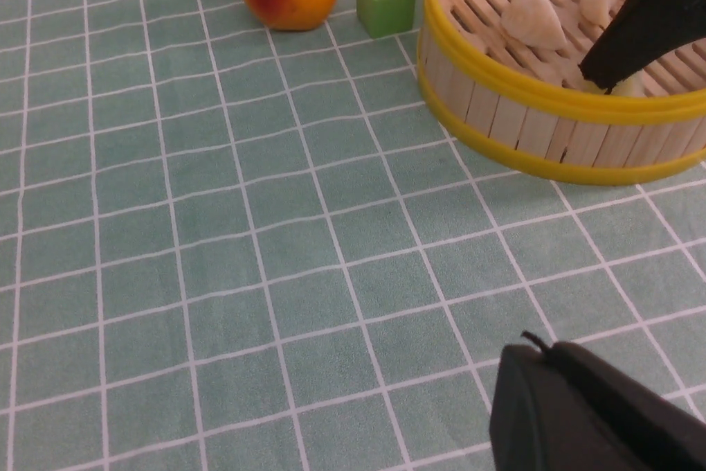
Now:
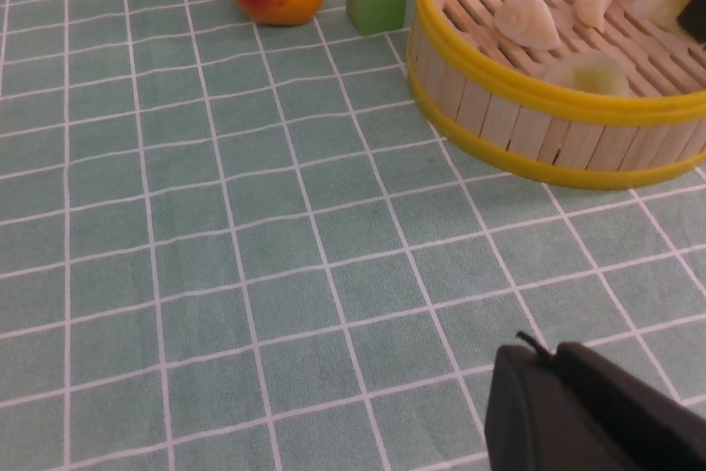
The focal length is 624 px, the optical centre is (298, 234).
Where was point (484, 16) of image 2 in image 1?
[492, 16]
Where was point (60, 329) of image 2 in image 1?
[94, 330]
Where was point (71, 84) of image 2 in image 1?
[94, 94]
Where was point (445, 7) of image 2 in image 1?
[453, 9]
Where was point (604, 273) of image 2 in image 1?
[611, 267]
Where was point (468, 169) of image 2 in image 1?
[478, 168]
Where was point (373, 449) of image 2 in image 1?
[392, 438]
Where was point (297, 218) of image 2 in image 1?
[314, 220]
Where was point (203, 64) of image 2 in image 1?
[219, 71]
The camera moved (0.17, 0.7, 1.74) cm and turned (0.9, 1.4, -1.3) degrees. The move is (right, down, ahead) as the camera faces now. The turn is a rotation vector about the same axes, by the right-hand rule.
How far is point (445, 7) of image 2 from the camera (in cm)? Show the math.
In image 1: (453, 9)
Lens distortion: small
Corrected for the turn = (453, 9) rotated by (-0.9, -1.4, 1.3) degrees = (441, 25)
Shift in y = 25 - 7 = 18 px
Pixels from centre = 25 - 234 = -209 px
Depth = (focal length * move down - pixels from centre * move ahead) / shift = (624 * 0.7 - (-209) * 1.74) / 18 = (436.8 - (-363.66)) / 18 = 800.46 / 18 = 44.5 cm
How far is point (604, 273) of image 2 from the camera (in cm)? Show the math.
In image 1: (611, 267)
Lens distortion: small
Corrected for the turn = (611, 267) rotated by (-0.9, -1.4, 1.3) degrees = (592, 283)
Shift in x = 592 - 604 = -12 px
Pixels from centre = 592 - 298 = 294 px
Depth = (focal length * move right - pixels from centre * move ahead) / shift = (624 * 0.17 - 294 * 1.74) / (-12) = (106.08 - 511.56) / (-12) = -405.48 / (-12) = 33.8 cm
